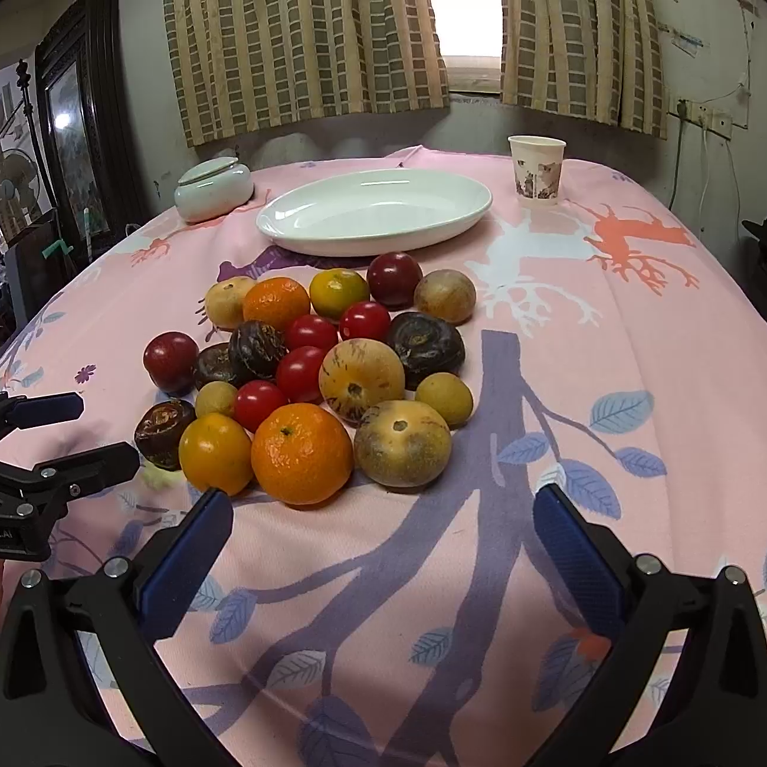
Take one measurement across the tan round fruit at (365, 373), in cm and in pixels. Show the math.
Physical span ≈ 4.0 cm
Edge pixels: (323, 397), (397, 355)
Apparent span = √((397 - 323)² + (397 - 355)²) = 85 px
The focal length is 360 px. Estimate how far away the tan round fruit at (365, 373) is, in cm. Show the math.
Depth = focal length × physical span / apparent span = 360 × 4.0 / 85 = 16.9 cm
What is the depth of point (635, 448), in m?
0.148
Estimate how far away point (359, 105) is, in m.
0.737
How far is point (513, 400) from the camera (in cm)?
18.4
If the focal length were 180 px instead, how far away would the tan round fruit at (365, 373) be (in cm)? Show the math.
Depth = focal length × physical span / apparent span = 180 × 4.0 / 85 = 8.5 cm
